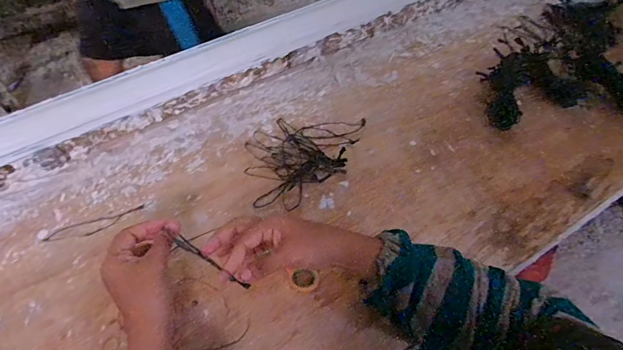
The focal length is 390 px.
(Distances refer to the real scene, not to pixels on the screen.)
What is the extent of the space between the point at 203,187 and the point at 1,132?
30.5 centimetres

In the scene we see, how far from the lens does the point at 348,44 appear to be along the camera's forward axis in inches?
28.72

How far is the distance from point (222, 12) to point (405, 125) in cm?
216.2

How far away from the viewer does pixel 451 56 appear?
719mm

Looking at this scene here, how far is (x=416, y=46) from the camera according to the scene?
742 mm

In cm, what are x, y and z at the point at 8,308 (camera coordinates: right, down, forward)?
(-35.7, 15.8, 48.4)

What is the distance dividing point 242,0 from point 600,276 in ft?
7.731

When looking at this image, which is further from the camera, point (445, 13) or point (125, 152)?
point (445, 13)

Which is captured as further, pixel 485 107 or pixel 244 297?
pixel 485 107

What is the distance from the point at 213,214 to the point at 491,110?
1.510 feet

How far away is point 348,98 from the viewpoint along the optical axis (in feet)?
2.221

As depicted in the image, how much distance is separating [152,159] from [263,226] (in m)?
0.288

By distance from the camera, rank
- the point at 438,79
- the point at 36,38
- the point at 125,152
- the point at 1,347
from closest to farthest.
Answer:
the point at 1,347 < the point at 125,152 < the point at 438,79 < the point at 36,38

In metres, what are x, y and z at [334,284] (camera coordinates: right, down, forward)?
(0.028, 0.127, 0.456)

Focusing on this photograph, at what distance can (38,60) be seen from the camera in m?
2.053

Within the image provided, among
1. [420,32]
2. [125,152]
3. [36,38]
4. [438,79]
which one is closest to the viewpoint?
[125,152]

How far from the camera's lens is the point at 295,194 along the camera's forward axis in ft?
1.795

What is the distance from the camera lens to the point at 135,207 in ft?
1.826

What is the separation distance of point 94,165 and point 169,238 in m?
0.263

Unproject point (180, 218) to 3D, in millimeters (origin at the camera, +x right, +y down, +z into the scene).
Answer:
(-180, 59, 548)

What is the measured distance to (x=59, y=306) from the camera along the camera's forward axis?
0.480 m

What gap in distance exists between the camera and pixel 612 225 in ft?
4.462

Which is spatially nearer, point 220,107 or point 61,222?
point 61,222
